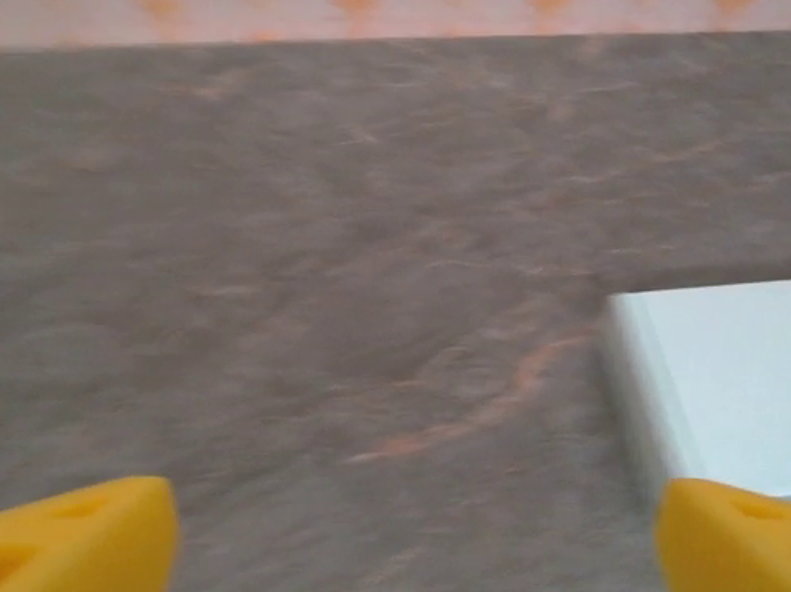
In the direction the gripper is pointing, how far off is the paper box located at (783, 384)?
6.6 in ahead.

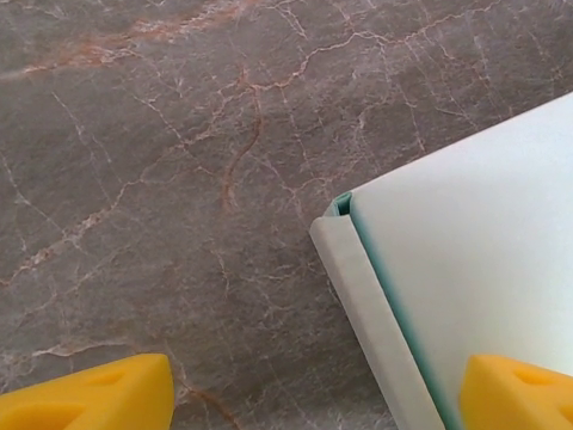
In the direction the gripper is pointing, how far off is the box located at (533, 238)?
0.9 in ahead.

